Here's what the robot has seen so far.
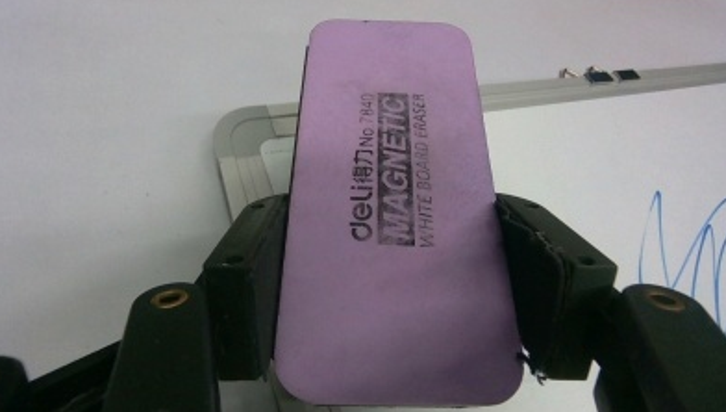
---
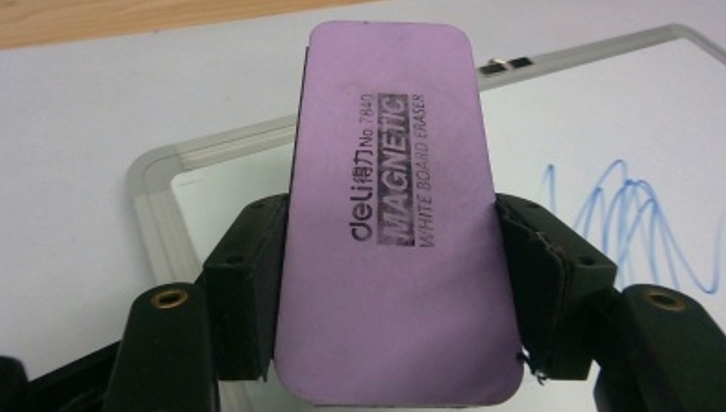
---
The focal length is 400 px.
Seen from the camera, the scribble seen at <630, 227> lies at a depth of 8.4 inches.
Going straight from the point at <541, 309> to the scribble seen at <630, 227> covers 7.0 inches.
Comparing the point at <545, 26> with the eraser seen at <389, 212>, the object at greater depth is the point at <545, 26>.
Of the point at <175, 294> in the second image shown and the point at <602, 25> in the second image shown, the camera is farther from the point at <602, 25> in the second image shown.
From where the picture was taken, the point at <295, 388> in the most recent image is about 3.1 inches away.
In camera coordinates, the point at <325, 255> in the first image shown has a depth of 3.3 inches.
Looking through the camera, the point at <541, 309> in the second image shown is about 2.9 inches away.
